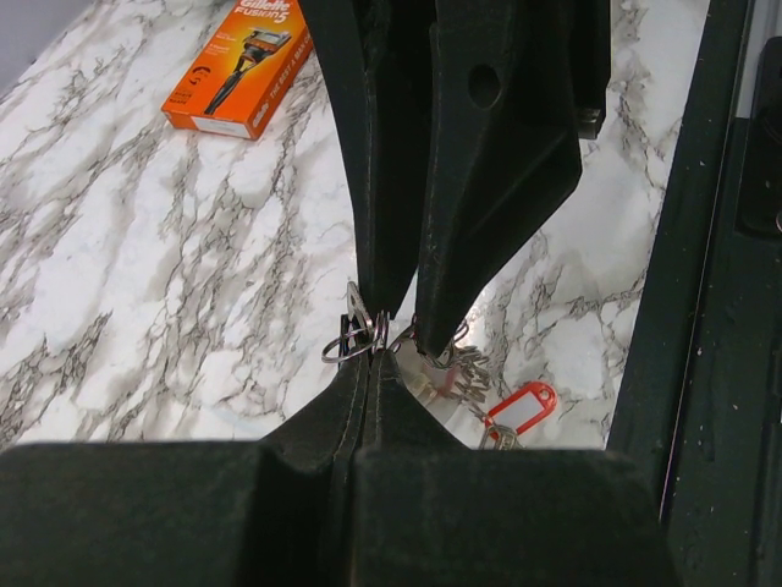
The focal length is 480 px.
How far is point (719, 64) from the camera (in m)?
0.403
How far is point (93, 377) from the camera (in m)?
0.359
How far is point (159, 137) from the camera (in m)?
0.472
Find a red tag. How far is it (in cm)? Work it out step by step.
Pixel: (533, 402)
Edges: (503, 424), (552, 388)
Size in the image = √((552 − 503)² + (424 − 388)²) = 61 px
Physical size ≈ 3.9 cm
Distance from the camera = focal length × physical size / size in the image = 480 × 3.9 / 61 = 30.7 cm
